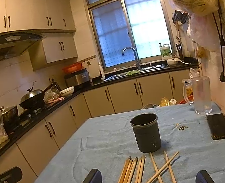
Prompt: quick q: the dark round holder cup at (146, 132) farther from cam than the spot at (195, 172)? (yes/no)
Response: Yes.

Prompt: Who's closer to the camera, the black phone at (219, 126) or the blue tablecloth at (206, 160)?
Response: The blue tablecloth.

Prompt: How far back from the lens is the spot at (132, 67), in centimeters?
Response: 218.8 cm.

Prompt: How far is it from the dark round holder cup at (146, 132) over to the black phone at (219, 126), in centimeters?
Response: 25.8 cm.

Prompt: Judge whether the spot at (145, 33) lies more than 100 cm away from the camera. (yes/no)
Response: Yes.

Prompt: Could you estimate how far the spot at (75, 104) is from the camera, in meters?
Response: 1.761 m.

